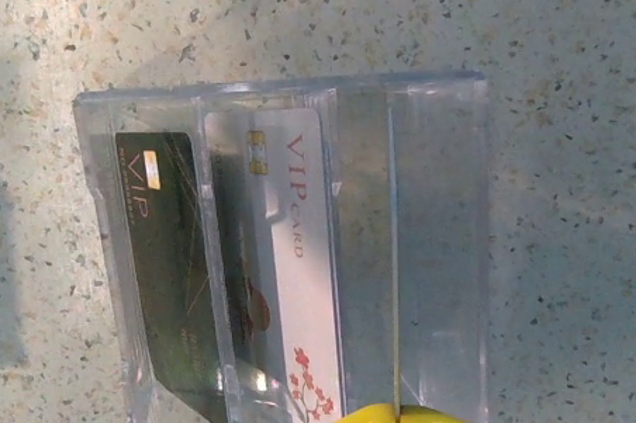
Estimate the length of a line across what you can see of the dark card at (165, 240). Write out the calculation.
Physical size ≈ 8.1 cm
Edge pixels: (151, 132), (188, 406)
Size in the image = √((188 − 151)² + (406 − 132)²) = 276 px
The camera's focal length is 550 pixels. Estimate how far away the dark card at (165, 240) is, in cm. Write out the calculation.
Distance from the camera = focal length × physical size / size in the image = 550 × 8.1 / 276 = 16.1 cm
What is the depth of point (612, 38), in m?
0.173
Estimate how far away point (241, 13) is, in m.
0.173
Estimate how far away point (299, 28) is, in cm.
17.4
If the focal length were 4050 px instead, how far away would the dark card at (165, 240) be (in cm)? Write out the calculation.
Distance from the camera = focal length × physical size / size in the image = 4050 × 8.1 / 276 = 118.9 cm
